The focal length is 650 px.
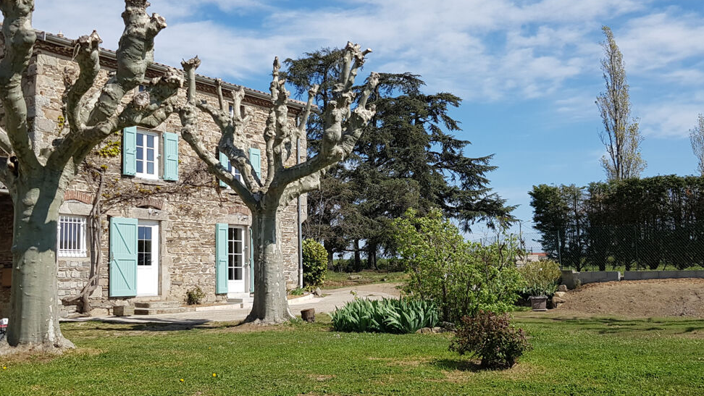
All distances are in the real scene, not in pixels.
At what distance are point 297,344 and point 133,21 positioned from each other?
4862 millimetres

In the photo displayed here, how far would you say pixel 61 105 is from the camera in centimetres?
1528

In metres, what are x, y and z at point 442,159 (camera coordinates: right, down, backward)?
(4.78, -2.03, -34.48)

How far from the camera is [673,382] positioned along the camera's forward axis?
6106mm

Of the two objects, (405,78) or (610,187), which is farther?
(405,78)

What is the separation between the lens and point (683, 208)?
19.5 metres

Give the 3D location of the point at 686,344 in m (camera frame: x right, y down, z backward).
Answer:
(4.63, 2.03, -8.85)

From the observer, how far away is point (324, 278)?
84.9 ft

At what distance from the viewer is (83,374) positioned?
7.18 metres

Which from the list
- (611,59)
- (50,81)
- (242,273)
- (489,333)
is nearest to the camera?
(489,333)

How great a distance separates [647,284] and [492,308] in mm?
7616

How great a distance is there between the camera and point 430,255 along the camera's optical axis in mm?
11724

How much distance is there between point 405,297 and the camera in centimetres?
1235

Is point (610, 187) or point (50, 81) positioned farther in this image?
point (610, 187)

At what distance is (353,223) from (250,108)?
461 inches

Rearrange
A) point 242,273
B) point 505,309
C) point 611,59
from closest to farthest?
1. point 505,309
2. point 242,273
3. point 611,59

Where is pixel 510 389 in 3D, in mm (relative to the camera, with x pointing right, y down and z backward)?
(1503, 1815, -6094)

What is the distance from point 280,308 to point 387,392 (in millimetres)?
6546

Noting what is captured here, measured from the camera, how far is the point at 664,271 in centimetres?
1743

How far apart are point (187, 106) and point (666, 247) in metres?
14.2

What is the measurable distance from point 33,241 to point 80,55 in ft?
7.92

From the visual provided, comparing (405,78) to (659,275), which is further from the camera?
(405,78)

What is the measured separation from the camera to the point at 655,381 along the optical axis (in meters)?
6.21
